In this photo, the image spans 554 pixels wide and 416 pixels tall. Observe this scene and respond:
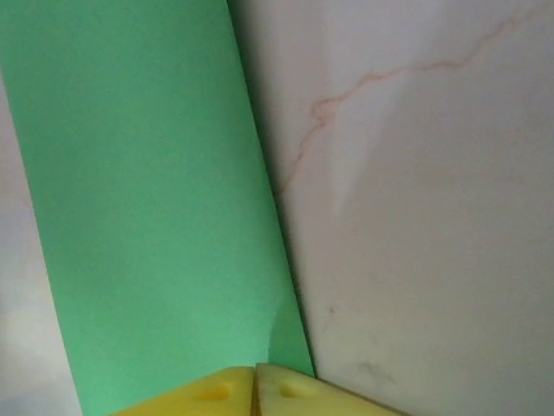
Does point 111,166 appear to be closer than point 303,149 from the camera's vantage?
No

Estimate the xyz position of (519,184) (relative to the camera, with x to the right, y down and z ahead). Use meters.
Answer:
(0.028, -0.003, 0.060)

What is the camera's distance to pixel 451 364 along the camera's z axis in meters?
0.07

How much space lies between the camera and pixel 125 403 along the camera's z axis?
5.24 inches

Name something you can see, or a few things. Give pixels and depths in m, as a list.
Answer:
- paper [136,157]: 0.110 m

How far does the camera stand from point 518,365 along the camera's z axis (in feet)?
0.21

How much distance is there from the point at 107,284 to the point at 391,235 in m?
0.08

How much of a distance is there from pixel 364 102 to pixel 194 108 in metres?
0.04

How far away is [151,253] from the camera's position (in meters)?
0.11

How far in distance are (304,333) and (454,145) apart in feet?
0.13

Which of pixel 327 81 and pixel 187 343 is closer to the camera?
pixel 327 81

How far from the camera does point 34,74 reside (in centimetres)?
13.6

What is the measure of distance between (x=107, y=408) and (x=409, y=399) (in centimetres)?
9.9

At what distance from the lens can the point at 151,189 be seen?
0.355ft

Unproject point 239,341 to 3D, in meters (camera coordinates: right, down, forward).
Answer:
(-0.007, 0.025, 0.097)

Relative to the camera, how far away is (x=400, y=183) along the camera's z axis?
0.229 feet

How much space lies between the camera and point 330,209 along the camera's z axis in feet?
0.26

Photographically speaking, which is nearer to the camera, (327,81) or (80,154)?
(327,81)
